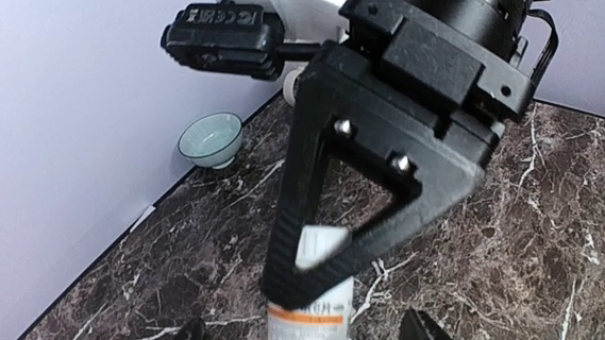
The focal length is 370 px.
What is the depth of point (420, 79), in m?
0.10
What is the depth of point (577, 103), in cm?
55.0
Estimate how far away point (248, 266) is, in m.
0.44
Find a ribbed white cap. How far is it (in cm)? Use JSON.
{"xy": [320, 241], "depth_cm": 11.7}
